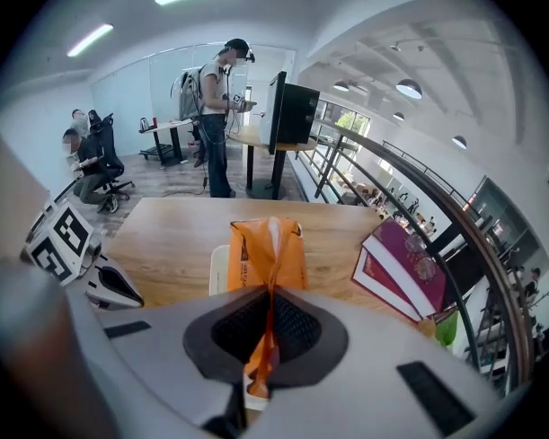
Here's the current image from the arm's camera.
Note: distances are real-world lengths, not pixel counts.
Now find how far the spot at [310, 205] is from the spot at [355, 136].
100.2 cm

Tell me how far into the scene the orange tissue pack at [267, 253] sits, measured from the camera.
9.2 cm

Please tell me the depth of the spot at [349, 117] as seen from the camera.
405.8 cm

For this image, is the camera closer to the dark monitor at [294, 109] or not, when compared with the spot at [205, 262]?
no

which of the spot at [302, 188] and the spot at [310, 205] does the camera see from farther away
the spot at [302, 188]

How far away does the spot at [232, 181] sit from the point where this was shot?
196.8 cm

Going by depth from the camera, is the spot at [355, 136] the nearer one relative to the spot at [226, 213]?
no

